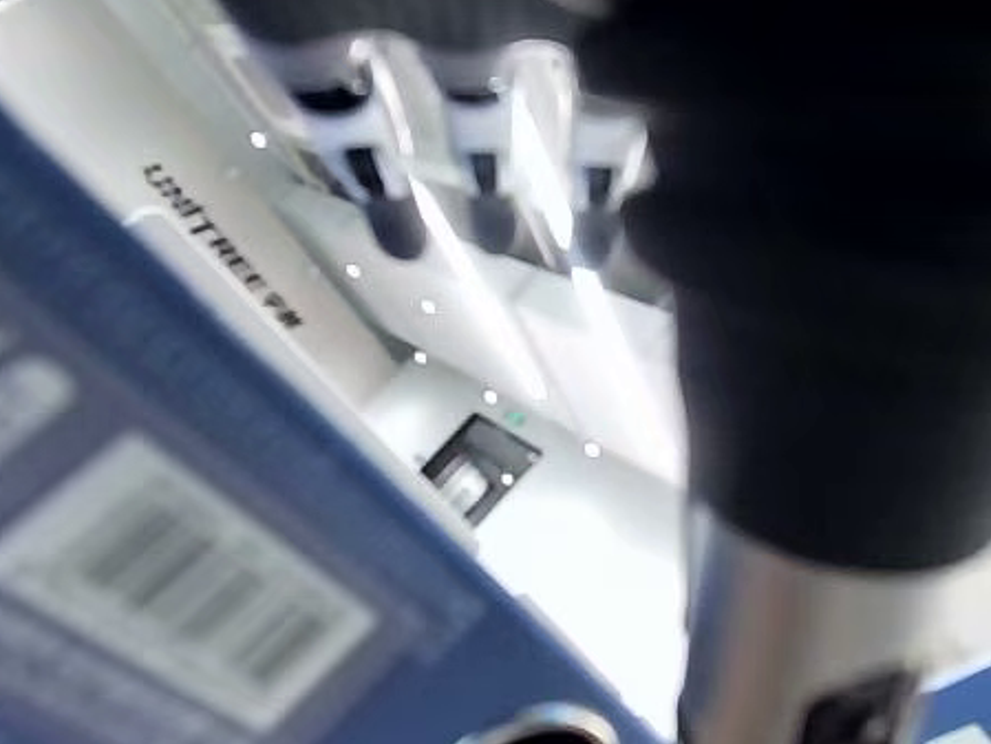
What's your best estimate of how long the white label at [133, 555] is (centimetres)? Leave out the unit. 2.9
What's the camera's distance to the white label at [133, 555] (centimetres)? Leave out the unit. 6.0
